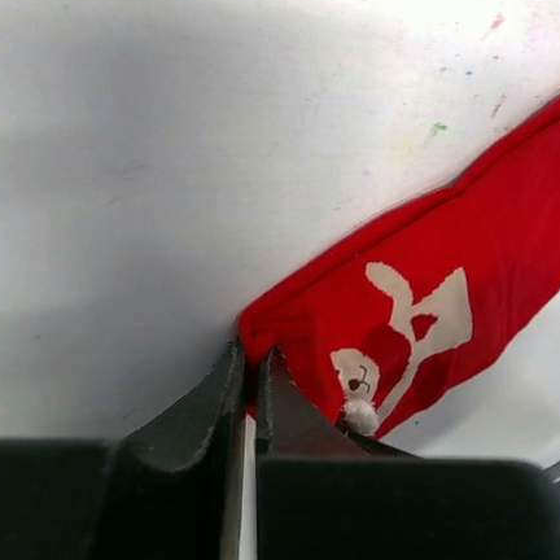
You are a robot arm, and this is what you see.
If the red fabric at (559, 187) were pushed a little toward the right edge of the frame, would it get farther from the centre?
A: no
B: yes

B

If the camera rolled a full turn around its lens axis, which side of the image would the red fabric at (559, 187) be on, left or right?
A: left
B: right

B

